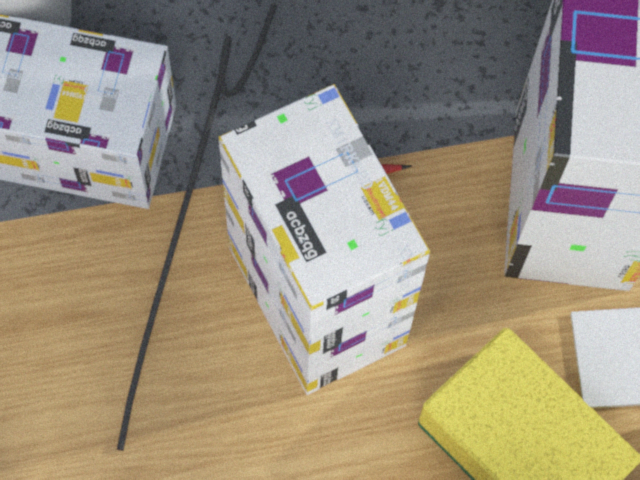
depth reading for the box at pixel (x=321, y=237) - 711 mm
pixel (x=162, y=371) camera depth - 845 mm
pixel (x=249, y=382) observed depth - 844 mm
depth at the sponge at pixel (x=521, y=421) - 799 mm
pixel (x=56, y=103) observed depth - 818 mm
